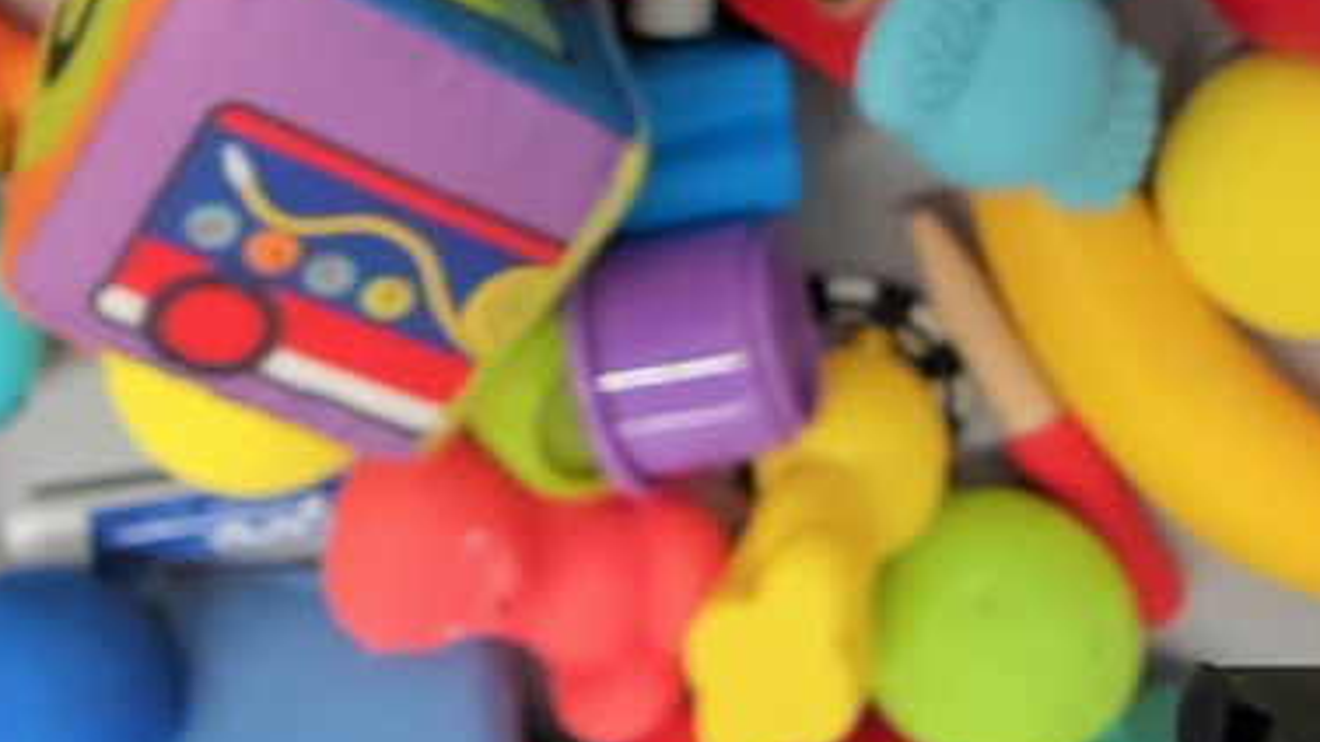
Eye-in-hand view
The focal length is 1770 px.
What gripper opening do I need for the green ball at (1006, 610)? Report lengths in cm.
Looks like 5.6 cm.

